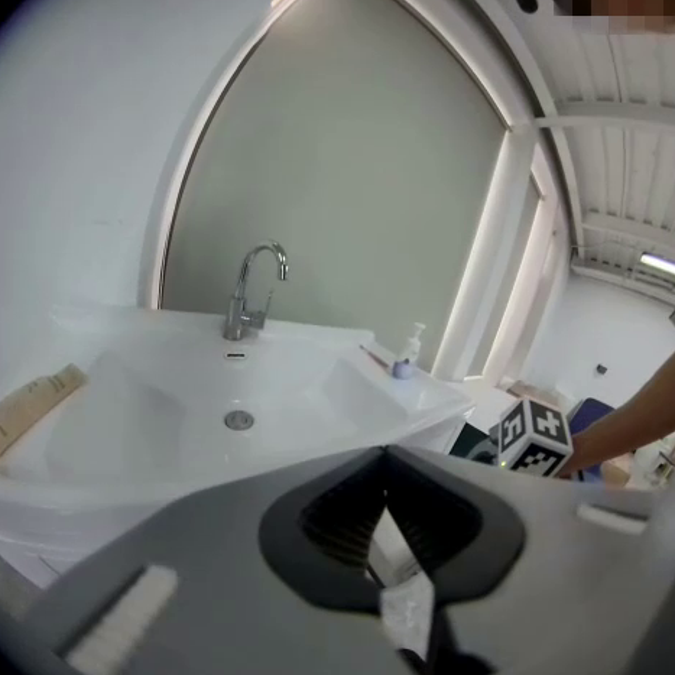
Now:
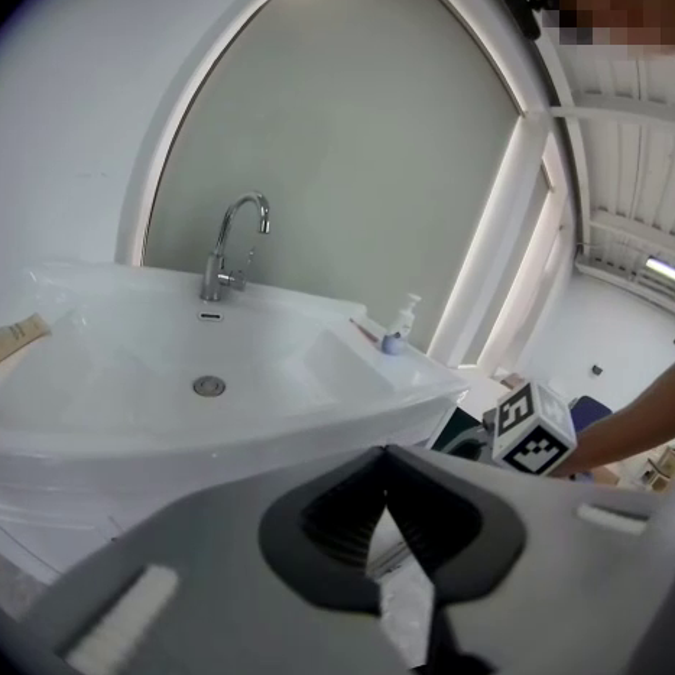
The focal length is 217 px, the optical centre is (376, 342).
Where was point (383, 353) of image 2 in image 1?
[394, 378]
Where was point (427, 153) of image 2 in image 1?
[421, 180]
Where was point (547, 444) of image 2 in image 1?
[544, 456]
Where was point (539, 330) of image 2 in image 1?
[541, 335]
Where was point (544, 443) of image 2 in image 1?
[540, 455]
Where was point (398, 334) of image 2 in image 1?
[407, 360]
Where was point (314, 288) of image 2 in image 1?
[324, 317]
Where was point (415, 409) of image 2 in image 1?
[427, 430]
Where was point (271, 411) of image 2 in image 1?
[298, 439]
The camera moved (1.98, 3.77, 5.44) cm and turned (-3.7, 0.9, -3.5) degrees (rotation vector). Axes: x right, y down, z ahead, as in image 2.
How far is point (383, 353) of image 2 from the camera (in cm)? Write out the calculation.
Match in image 1: (394, 378)
Lens distortion: small
Without the rotation = (394, 378) rotated by (3.7, -0.9, 3.5) degrees = (389, 365)
Shift in y = 365 - 353 = 12 px
Pixels from centre = 365 - 342 = 23 px
Depth = (focal length * move down - pixels from centre * move ahead) / shift = (217 * 3.77 - 23 * 5.44) / 12 = (818.09 - 125.12) / 12 = 692.97 / 12 = 57.7 cm
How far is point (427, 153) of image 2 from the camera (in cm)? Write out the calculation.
Match in image 1: (421, 180)
Lens distortion: too large to triangulate
Estimated depth: about 80.0 cm
